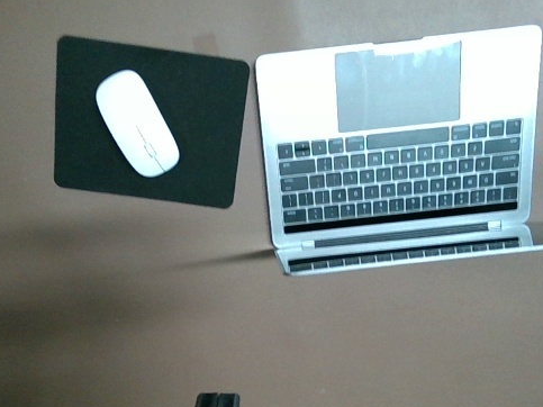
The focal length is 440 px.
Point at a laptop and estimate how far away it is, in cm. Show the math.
Position in the image: (398, 143)
Edges: (266, 166), (533, 137)
Span in the image = sqrt((533 - 266)^2 + (166 - 137)^2) = 269 px
True span: about 29.9 cm
Depth = focal length * true span / span in the image = 440 * 29.9 / 269 = 48.9 cm
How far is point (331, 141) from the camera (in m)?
0.480
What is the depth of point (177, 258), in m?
0.520
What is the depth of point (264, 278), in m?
0.528
